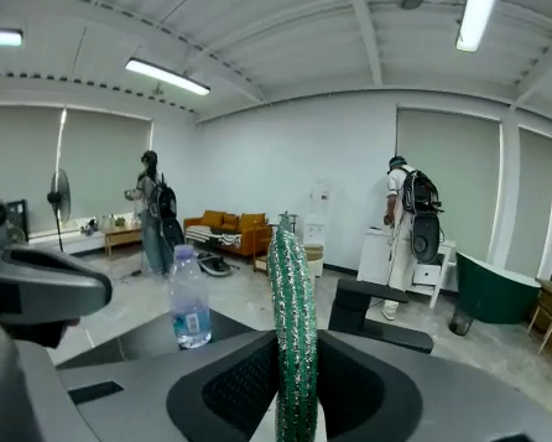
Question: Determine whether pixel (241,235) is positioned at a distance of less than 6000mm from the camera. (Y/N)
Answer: Y

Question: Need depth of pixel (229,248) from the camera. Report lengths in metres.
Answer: 2.760m

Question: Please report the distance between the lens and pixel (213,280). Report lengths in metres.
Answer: 2.188m

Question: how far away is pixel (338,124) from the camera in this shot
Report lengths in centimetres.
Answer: 244.1cm

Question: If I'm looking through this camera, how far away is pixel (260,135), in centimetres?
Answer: 310.8cm

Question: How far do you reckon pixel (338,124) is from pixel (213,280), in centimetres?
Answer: 269.0cm

